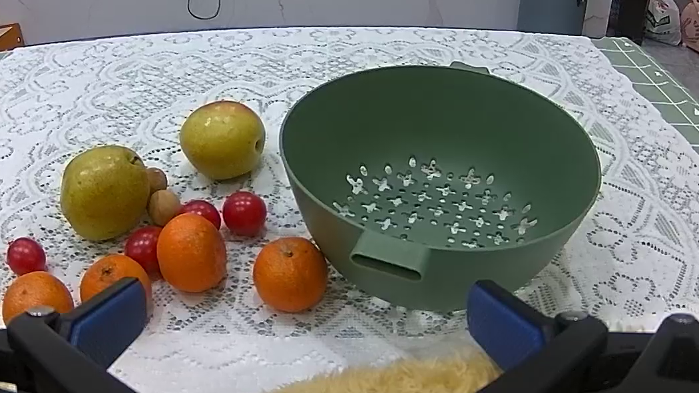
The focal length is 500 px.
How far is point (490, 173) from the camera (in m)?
0.37
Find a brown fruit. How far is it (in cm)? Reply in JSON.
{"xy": [166, 198], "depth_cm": 34.8}
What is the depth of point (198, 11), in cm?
183.6
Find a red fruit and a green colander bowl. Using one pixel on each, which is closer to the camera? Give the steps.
Red fruit: at (243, 210), depth: about 33.2 cm
Green colander bowl: at (432, 180), depth: about 38.5 cm
Compare the depths: 33.2 < 38.5
Closer: red fruit
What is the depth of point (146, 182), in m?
0.34
